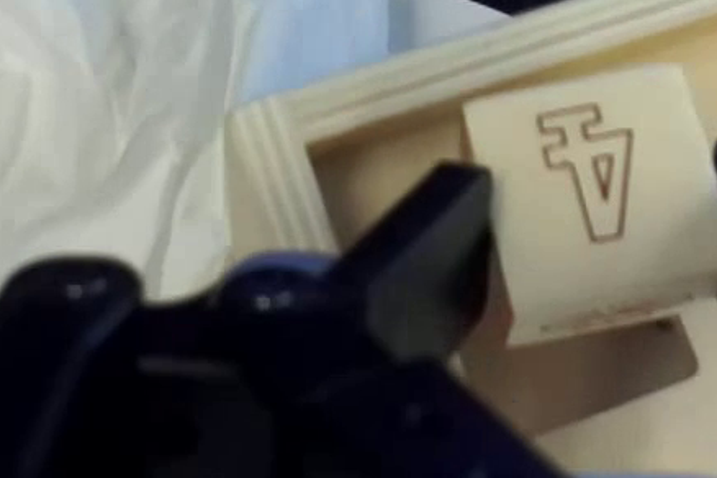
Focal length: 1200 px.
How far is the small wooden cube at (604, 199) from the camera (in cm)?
16.1
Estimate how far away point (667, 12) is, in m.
0.196
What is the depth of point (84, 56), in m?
0.305
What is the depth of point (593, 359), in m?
0.185
